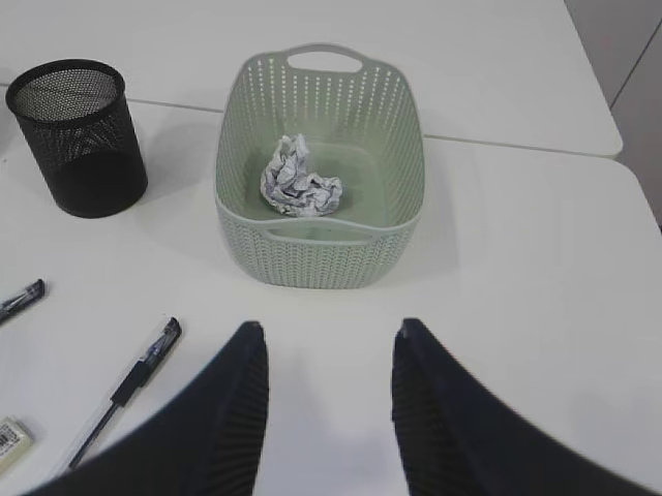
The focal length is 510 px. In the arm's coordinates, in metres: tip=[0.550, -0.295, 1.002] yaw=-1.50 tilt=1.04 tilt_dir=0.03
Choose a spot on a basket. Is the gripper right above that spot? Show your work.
Basket: at (357, 118)
Spot straight below the gripper: (297, 490)
Offset right in the picture ~ 0.053 m
Offset up in the picture ~ 0.327 m
Picture right, in the arm's axes = (cos(yaw), sin(yaw)) = (cos(-1.50), sin(-1.50)) = (0.071, -0.997)
Picture up, in the arm's axes = (-sin(yaw), cos(yaw)) = (0.997, 0.071)
Move = offset right * picture right + offset up * picture up = 0.053 * (0.071, -0.997) + 0.327 * (0.997, 0.071) = (0.330, -0.030) m
Goal = tip + move = (0.550, -0.295) + (0.330, -0.030) = (0.880, -0.325) m
Length of the move = sqrt(0.330**2 + (-0.030)**2) = 0.331 m
Lined up (within 0.02 m)? 0.331 >= 0.02, so no
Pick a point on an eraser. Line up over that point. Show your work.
Eraser: at (14, 439)
Spot straight below the gripper: (297, 490)
Offset right in the picture ~ -0.169 m
Offset up in the picture ~ 0.028 m
Picture right, in the arm's axes = (cos(yaw), sin(yaw)) = (cos(-1.50), sin(-1.50)) = (0.071, -0.997)
Picture up, in the arm's axes = (-sin(yaw), cos(yaw)) = (0.997, 0.071)
Move = offset right * picture right + offset up * picture up = -0.169 * (0.071, -0.997) + 0.028 * (0.997, 0.071) = (0.016, 0.170) m
Goal = tip + move = (0.550, -0.295) + (0.016, 0.170) = (0.566, -0.125) m
Length of the move = sqrt(0.016**2 + 0.170**2) = 0.171 m
Lined up before moving (within 0.02 m)? 0.171 >= 0.02, so no
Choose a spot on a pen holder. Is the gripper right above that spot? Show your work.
Pen holder: at (67, 103)
Spot straight below the gripper: (297, 490)
Offset right in the picture ~ -0.201 m
Offset up in the picture ~ 0.294 m
Picture right, in the arm's axes = (cos(yaw), sin(yaw)) = (cos(-1.50), sin(-1.50)) = (0.071, -0.997)
Picture up, in the arm's axes = (-sin(yaw), cos(yaw)) = (0.997, 0.071)
Move = offset right * picture right + offset up * picture up = -0.201 * (0.071, -0.997) + 0.294 * (0.997, 0.071) = (0.279, 0.221) m
Goal = tip + move = (0.550, -0.295) + (0.279, 0.221) = (0.829, -0.074) m
Length of the move = sqrt(0.279**2 + 0.221**2) = 0.356 m
Lined up (within 0.02 m)? 0.356 >= 0.02, so no
